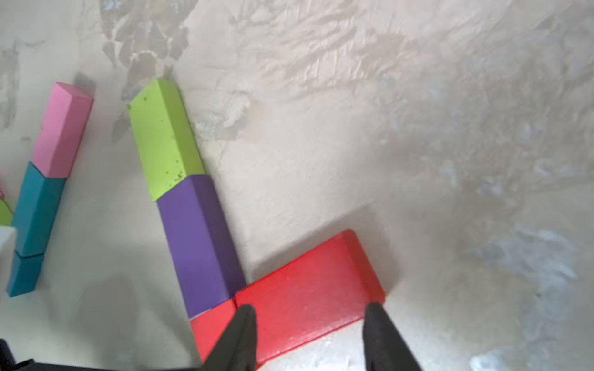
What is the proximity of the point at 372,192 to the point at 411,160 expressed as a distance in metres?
0.021

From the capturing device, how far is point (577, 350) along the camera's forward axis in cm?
10.6

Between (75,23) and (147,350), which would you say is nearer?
(147,350)

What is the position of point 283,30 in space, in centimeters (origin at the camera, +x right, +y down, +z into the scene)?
(-0.6, -7.4, 15.6)

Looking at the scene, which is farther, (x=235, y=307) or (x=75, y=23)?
(x=75, y=23)

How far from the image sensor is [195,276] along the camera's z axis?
0.167 meters

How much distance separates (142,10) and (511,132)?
228mm

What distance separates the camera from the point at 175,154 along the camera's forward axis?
0.174m

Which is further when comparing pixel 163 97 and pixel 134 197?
pixel 134 197

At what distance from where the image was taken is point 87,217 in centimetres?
24.0

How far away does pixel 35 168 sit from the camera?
0.811 feet

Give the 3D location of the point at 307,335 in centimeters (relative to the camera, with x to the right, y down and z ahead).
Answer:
(0.5, 5.5, 13.7)

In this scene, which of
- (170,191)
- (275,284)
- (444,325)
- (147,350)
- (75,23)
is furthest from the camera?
(75,23)

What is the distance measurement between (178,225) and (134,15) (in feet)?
0.476

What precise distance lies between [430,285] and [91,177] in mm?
231

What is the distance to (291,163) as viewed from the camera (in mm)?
156

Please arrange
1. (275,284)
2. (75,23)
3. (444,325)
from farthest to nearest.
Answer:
(75,23)
(275,284)
(444,325)

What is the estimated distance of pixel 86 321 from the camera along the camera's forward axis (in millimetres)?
238

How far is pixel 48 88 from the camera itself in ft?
0.888

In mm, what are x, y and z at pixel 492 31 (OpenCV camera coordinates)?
(74, -54, 112)

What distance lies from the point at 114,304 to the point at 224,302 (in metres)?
0.108

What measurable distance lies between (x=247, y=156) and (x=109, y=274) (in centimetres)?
13.2

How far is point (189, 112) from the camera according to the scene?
189 millimetres
